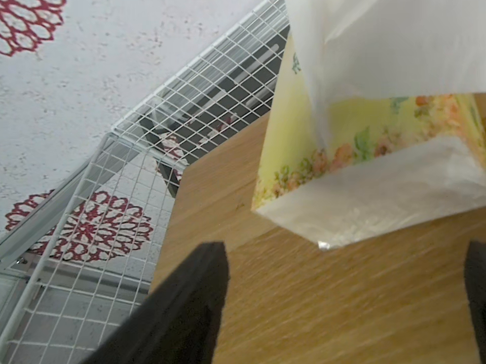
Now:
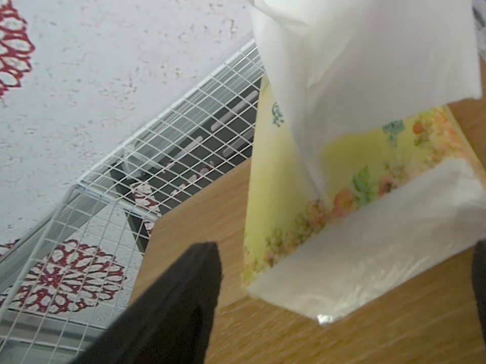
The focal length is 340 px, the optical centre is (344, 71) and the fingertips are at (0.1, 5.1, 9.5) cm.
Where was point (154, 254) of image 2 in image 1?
[183, 200]
